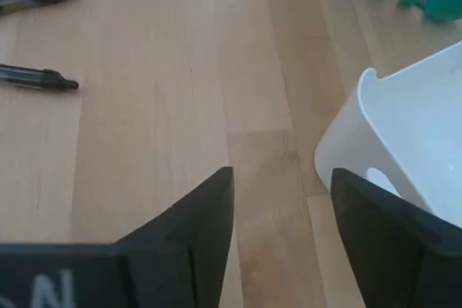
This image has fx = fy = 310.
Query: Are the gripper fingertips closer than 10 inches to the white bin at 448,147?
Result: yes
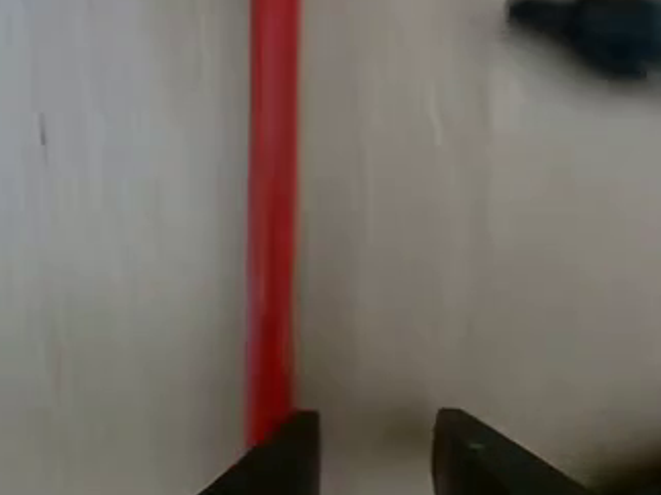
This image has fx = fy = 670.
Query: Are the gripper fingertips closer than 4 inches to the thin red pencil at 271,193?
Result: yes
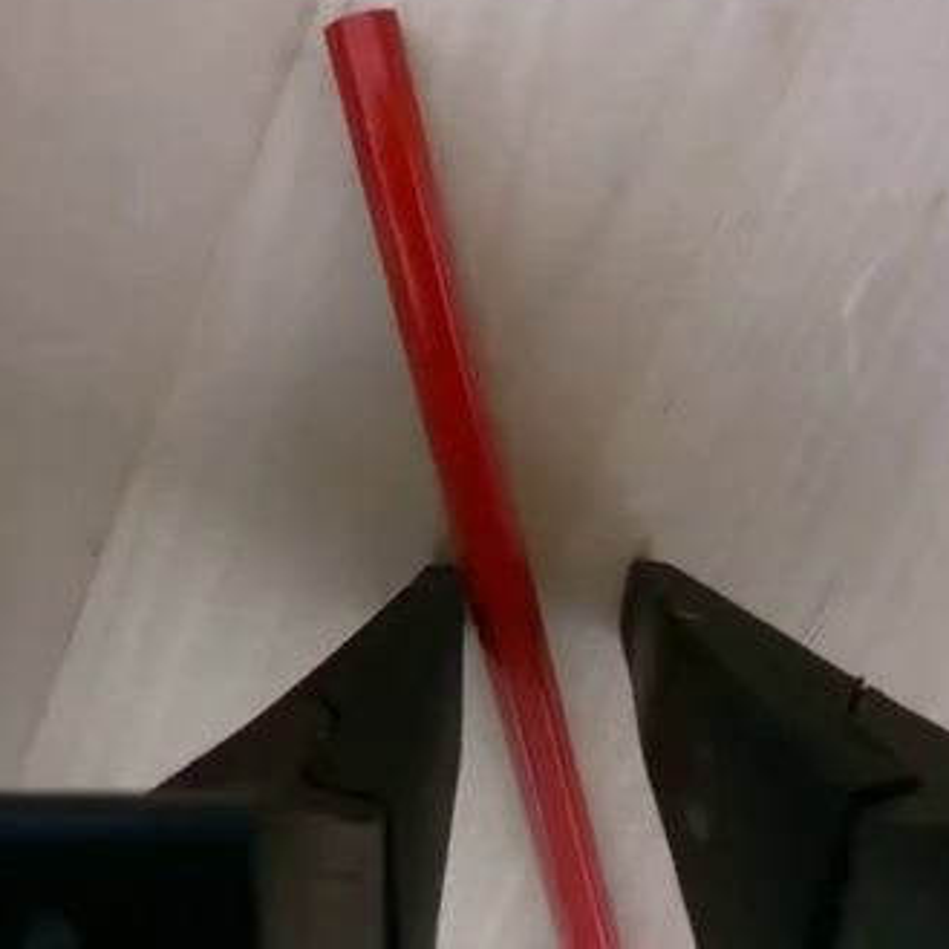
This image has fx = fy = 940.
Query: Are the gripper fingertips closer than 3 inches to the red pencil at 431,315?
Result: yes
